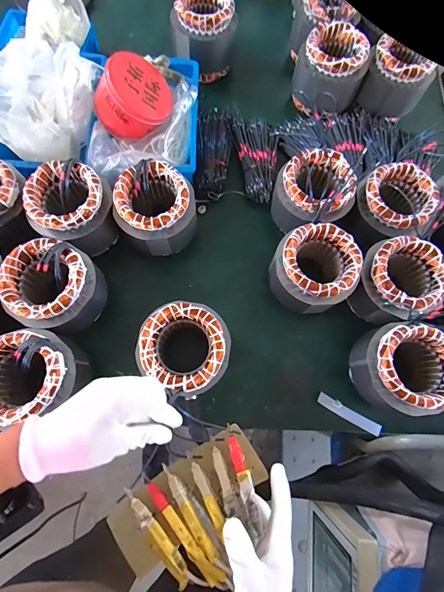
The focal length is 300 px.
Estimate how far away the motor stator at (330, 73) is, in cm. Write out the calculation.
Endpoints: (333, 21), (333, 115)
Physical size ~ 21.6 cm
Size in pixels = 115 - 21 = 94 px
Distance = focal length * physical size / size in pixels = 300 * 21.6 / 94 = 68.9 cm
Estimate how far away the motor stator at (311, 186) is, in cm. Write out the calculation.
Endpoints: (272, 191), (356, 191)
Physical size ~ 16.4 cm
Size in pixels = 356 - 272 = 84 px
Distance = focal length * physical size / size in pixels = 300 * 16.4 / 84 = 58.6 cm
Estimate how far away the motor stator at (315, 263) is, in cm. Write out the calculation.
Endpoints: (268, 268), (361, 268)
Physical size ~ 17.2 cm
Size in pixels = 361 - 268 = 93 px
Distance = focal length * physical size / size in pixels = 300 * 17.2 / 93 = 55.5 cm
